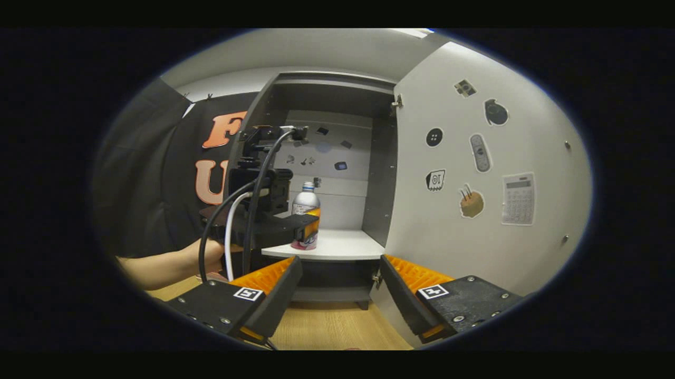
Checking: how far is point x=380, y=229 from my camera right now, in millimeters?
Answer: ~480mm
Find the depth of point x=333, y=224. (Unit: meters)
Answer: ~0.644m
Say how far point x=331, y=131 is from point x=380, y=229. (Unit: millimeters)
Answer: ~486mm
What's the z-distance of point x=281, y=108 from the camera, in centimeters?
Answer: ~53.7cm
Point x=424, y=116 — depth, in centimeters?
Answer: ~27.0cm
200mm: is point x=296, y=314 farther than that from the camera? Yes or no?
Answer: yes
